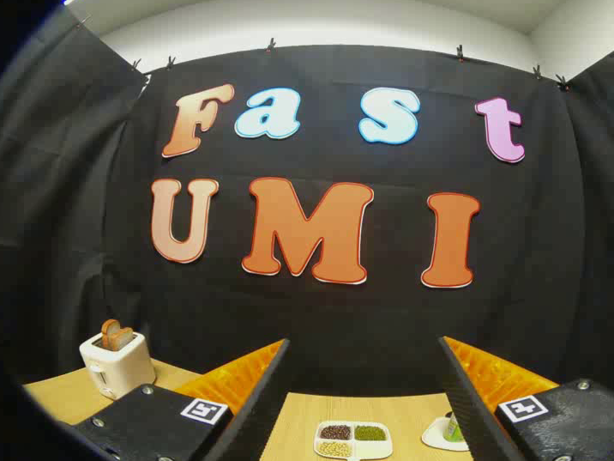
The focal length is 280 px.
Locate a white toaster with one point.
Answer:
[117,366]

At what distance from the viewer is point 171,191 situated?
83.3cm

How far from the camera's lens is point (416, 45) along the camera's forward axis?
73.0 cm

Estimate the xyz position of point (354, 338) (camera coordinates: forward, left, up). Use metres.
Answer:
(0.688, -0.114, -0.329)

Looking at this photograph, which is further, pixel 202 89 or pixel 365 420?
pixel 202 89

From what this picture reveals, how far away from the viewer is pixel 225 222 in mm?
772

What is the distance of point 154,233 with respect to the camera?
0.850 m

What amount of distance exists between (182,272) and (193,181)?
318 mm

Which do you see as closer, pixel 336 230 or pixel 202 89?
pixel 336 230

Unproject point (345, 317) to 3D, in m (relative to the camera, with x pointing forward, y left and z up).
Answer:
(0.695, -0.092, -0.258)

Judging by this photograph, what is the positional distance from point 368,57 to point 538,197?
0.735 meters

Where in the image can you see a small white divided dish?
(352, 441)

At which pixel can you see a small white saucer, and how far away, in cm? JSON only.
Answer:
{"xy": [436, 434], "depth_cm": 38.6}

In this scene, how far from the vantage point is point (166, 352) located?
2.851 ft

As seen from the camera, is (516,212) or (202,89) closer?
(516,212)

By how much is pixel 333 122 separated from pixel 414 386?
89.3 cm

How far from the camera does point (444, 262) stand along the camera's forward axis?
25.72 inches

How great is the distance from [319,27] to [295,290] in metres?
1.065

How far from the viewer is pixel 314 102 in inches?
29.00

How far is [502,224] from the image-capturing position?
62.7 cm
